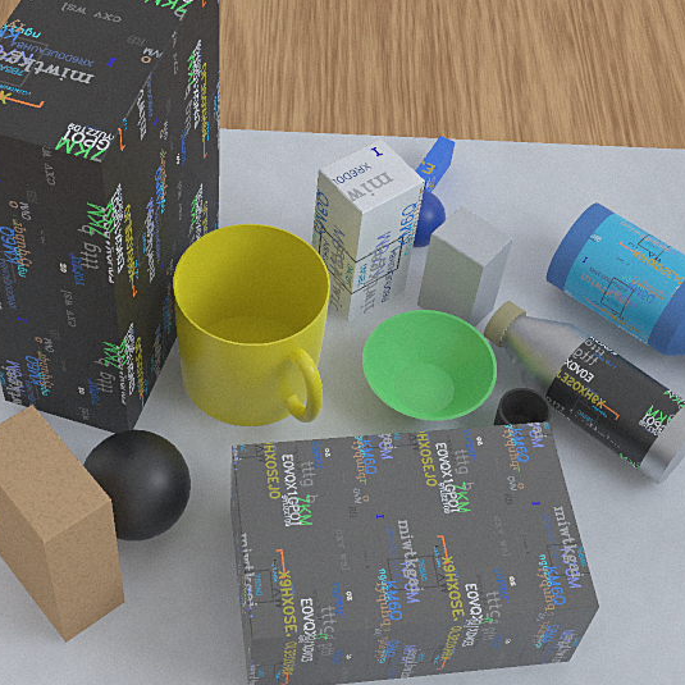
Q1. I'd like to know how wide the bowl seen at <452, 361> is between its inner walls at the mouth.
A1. Roughly 8.4 cm.

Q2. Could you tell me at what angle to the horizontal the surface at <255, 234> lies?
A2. Roughly 89 degrees.

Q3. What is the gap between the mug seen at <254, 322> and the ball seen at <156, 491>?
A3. Roughly 4.9 cm.

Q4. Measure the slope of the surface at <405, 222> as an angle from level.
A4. Roughly 90 degrees.

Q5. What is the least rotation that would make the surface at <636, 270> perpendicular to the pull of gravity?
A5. Roughly 30 degrees.

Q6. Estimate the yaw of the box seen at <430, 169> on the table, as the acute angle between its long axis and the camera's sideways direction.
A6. Roughly 62 degrees.

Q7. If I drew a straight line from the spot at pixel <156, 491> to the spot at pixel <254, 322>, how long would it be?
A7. Roughly 18.4 cm.

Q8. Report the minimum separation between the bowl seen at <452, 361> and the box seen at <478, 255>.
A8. Roughly 1.2 cm.

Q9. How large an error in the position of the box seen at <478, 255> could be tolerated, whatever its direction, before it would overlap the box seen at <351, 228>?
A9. Roughly 1.5 cm.

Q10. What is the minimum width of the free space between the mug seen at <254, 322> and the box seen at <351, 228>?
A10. Roughly 3.1 cm.

